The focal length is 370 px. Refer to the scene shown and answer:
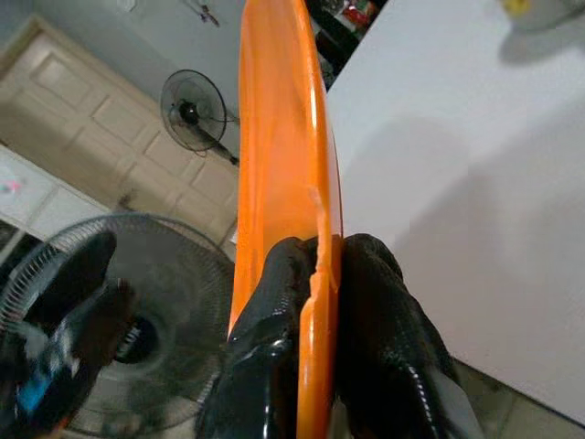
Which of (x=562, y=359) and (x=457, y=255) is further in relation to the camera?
(x=457, y=255)

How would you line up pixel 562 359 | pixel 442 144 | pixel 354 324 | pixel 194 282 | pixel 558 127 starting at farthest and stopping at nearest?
pixel 194 282 > pixel 442 144 > pixel 558 127 > pixel 562 359 > pixel 354 324

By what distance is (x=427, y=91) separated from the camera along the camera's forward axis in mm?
357

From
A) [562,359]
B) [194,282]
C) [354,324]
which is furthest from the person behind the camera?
[194,282]

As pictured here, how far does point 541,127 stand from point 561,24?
9.4cm

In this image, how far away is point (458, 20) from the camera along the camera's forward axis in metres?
0.387

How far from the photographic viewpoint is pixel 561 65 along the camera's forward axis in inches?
9.55

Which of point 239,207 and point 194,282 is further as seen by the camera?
point 194,282

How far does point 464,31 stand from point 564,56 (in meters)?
0.141

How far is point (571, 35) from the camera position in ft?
0.822

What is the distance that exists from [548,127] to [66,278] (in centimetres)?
32.0

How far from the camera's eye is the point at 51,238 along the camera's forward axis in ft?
2.084

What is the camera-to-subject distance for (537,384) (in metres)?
0.153

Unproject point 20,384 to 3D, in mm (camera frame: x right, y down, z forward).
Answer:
(-138, 86, 189)

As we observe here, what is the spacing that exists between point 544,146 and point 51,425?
0.305 m

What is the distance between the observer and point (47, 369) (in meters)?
0.182

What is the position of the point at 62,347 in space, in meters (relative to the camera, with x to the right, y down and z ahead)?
(-0.113, 0.065, 0.183)

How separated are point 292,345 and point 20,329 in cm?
24.0

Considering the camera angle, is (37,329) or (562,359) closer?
(562,359)

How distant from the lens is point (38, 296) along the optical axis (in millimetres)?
236

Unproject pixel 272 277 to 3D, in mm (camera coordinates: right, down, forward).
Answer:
(-4, 12, 73)

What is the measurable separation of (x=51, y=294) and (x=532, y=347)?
0.272 meters

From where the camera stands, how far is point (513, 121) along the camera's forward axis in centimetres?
24.9
